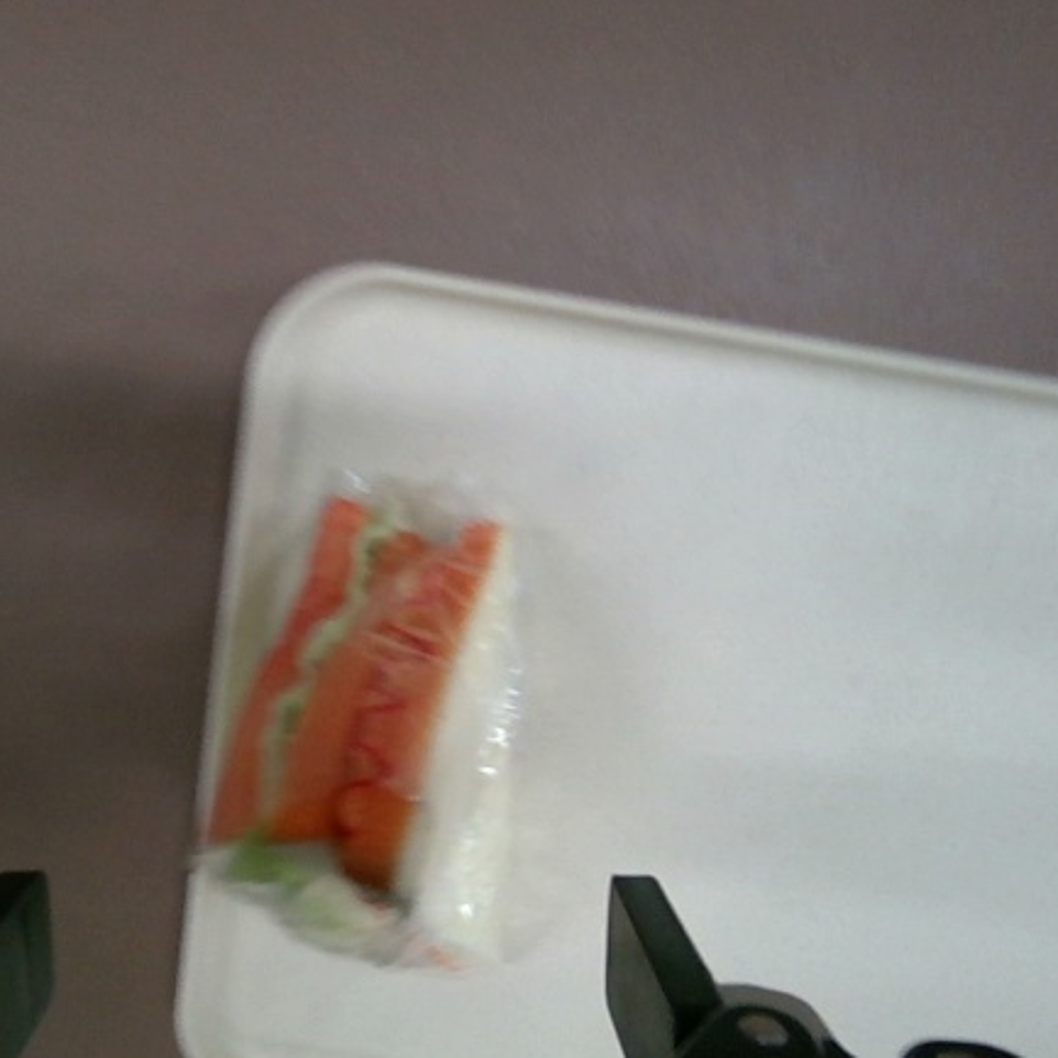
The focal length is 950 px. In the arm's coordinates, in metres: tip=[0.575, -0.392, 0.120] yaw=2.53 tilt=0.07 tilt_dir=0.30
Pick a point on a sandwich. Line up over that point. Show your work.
Sandwich: at (375, 717)
Spot straight below the gripper: (372, 720)
Offset right in the image ≈ 0.001 m
Offset up in the image ≈ 0.001 m
Image right, in the arm's axes = (cos(yaw), sin(yaw)) = (cos(2.53), sin(2.53)) = (-0.819, 0.574)
Image up, in the arm's axes = (-sin(yaw), cos(yaw)) = (-0.574, -0.819)
Move = offset right * image right + offset up * image up = 0.001 * (-0.819, 0.574) + 0.001 * (-0.574, -0.819) = (-0.001, 0.000) m
Target = tip + move = (0.575, -0.392) + (-0.001, 0.000) = (0.574, -0.392) m
Length of the move = sqrt((-0.001)^2 + 0.000^2) = 0.001 m
Already lined up (within 0.02 m)? 0.001 < 0.02, so yes
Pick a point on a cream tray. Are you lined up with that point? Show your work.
Cream tray: at (844, 673)
Spot straight below the gripper: (372, 720)
Offset right in the image ≈ 0.136 m
Offset up in the image ≈ -0.001 m
Image right, in the arm's axes = (cos(yaw), sin(yaw)) = (cos(2.53), sin(2.53)) = (-0.819, 0.574)
Image up, in the arm's axes = (-sin(yaw), cos(yaw)) = (-0.574, -0.819)
Move = offset right * image right + offset up * image up = 0.136 * (-0.819, 0.574) + (-0.001) * (-0.574, -0.819) = (-0.111, 0.079) m
Target = tip + move = (0.575, -0.392) + (-0.111, 0.079) = (0.464, -0.313) m
Length of the move = sqrt((-0.111)^2 + 0.079^2) = 0.136 m
Lined up (within 0.02 m)? 0.136 >= 0.02, so no
